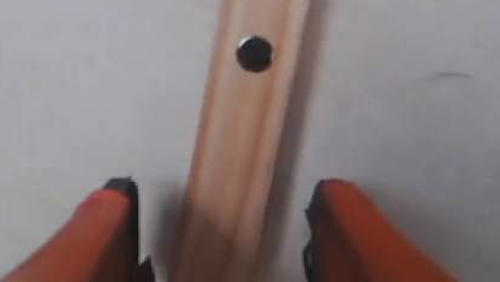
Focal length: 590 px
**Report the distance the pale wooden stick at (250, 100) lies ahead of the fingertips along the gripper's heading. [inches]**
0.4

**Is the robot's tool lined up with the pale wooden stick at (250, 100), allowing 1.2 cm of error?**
Nope.

